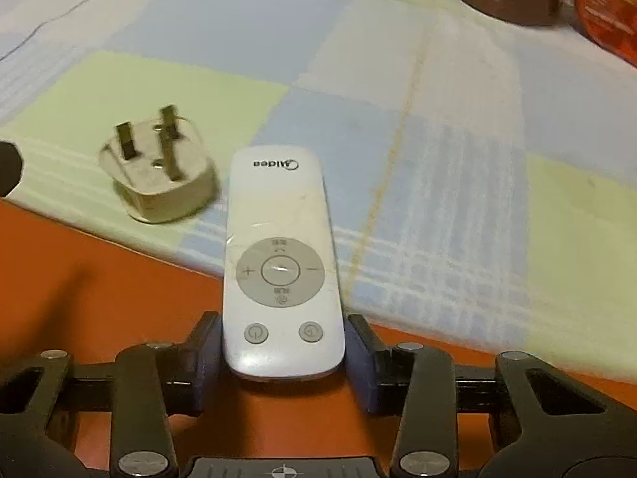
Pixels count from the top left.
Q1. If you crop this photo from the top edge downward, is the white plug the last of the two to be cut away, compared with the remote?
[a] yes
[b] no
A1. [b] no

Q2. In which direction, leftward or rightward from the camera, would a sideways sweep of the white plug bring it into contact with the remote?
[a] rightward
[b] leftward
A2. [a] rightward

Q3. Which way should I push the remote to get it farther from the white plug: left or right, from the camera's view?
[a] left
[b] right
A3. [b] right

